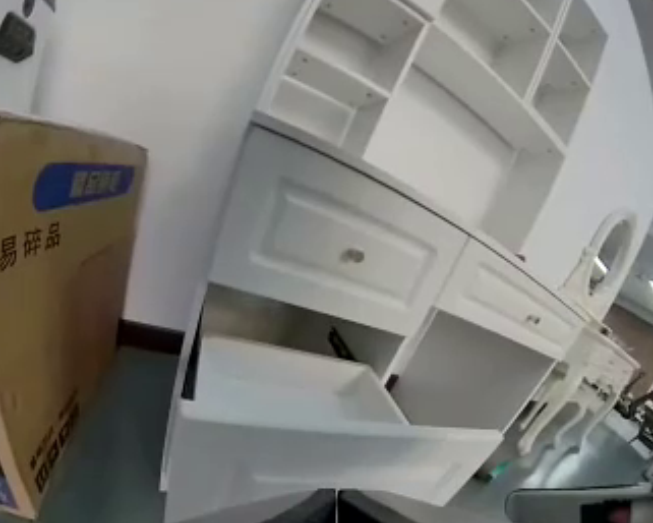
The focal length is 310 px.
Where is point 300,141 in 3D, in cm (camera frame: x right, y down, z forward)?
(-3.4, -15.8, 40.7)

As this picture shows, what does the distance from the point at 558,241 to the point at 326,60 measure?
1434 millimetres

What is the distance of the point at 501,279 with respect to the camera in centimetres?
58.1

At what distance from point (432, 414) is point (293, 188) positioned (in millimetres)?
1087

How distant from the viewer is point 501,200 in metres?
1.200

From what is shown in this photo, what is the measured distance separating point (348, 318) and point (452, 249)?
0.219m

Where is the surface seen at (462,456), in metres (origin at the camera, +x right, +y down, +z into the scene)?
(0.171, 0.233, 0.306)

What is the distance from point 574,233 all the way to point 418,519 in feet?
6.332

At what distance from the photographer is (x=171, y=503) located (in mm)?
201

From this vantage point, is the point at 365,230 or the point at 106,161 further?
the point at 106,161

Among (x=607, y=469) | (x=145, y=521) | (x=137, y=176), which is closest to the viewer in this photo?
(x=145, y=521)

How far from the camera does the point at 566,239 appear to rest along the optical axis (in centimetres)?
143.8

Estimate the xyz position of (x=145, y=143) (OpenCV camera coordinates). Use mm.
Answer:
(-510, -360, 829)

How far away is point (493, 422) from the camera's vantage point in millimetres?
856

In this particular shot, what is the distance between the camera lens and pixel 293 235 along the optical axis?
1.443 feet

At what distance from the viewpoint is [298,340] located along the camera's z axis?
100.8 cm

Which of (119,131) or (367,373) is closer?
(367,373)

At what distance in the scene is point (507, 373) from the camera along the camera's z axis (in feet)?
2.905

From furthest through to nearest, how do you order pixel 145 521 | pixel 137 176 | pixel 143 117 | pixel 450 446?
pixel 143 117 → pixel 137 176 → pixel 145 521 → pixel 450 446

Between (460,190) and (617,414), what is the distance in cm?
477.2

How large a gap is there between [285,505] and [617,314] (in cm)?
743.5

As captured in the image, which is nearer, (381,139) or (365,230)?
(365,230)

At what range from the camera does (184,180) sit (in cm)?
89.1
